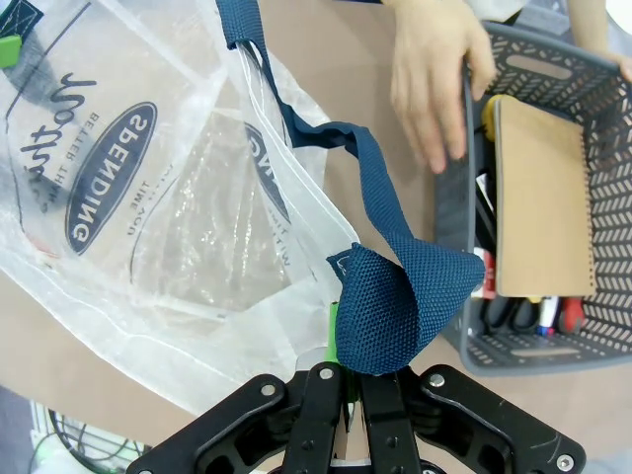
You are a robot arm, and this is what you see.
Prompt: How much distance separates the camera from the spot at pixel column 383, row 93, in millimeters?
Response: 390 mm

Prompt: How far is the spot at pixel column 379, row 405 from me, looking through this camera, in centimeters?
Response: 9.3 cm

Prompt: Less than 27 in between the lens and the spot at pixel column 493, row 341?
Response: yes

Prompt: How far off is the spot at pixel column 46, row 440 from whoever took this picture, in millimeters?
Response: 783 mm

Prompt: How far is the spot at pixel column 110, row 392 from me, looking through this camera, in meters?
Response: 0.358 m

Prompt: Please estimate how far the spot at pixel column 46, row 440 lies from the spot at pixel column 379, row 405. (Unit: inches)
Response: 50.3 in

